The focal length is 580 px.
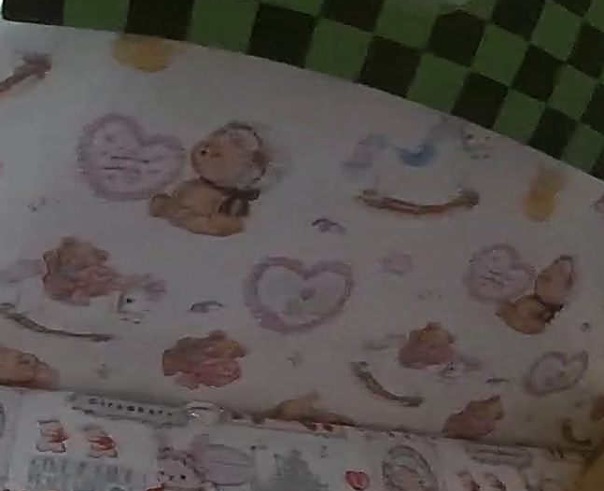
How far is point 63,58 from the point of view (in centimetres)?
13.3

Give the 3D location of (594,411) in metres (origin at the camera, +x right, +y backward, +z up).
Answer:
(0.159, -0.267, -0.075)

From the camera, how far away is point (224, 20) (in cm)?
11.8

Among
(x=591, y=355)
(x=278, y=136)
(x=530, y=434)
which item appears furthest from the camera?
(x=530, y=434)

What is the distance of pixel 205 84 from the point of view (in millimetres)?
146

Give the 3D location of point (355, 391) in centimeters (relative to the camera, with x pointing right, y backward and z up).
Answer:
(2.3, -22.6, -5.7)

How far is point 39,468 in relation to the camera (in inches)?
6.39

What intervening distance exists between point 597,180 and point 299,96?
0.114 m

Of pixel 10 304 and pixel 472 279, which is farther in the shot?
pixel 472 279

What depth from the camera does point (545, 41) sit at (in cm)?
13.2

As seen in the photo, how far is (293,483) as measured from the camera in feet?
0.656

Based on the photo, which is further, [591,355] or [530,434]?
[530,434]

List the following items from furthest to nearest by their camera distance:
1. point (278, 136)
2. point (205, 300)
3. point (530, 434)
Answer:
point (530, 434), point (205, 300), point (278, 136)

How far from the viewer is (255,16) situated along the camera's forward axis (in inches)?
4.66

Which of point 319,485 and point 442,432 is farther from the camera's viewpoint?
point 442,432

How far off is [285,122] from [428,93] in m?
0.041

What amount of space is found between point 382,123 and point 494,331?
0.102 metres

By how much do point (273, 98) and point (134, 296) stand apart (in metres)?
0.078

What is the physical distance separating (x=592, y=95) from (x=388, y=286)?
0.095m

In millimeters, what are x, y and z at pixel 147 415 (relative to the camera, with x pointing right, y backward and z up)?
(-57, -200, -63)

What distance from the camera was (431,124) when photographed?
0.543 feet

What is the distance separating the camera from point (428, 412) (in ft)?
0.789

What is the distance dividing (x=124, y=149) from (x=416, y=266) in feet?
0.336
